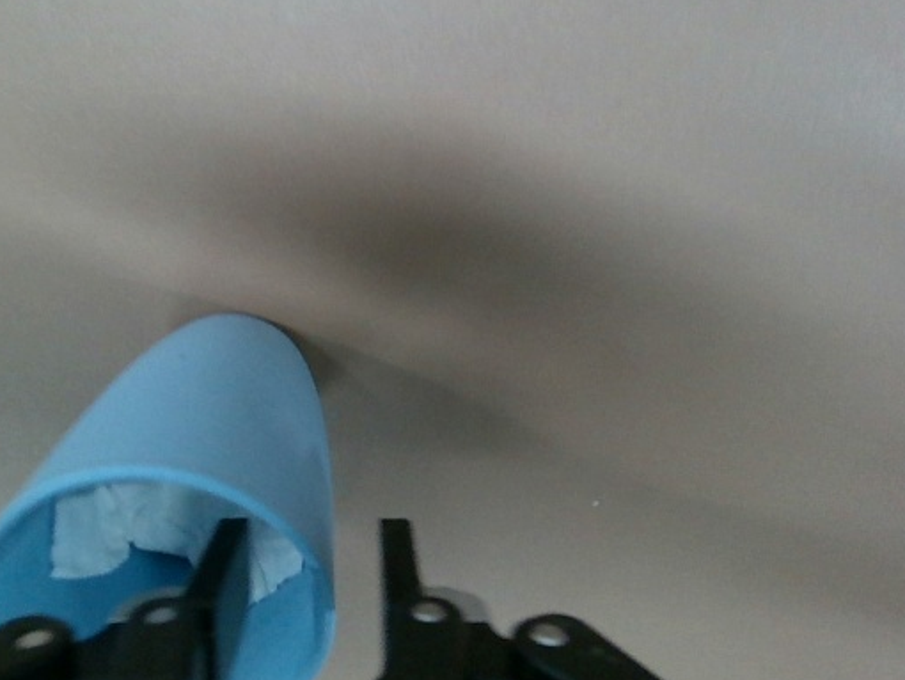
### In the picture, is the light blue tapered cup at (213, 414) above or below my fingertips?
above

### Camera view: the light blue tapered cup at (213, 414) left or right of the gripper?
left

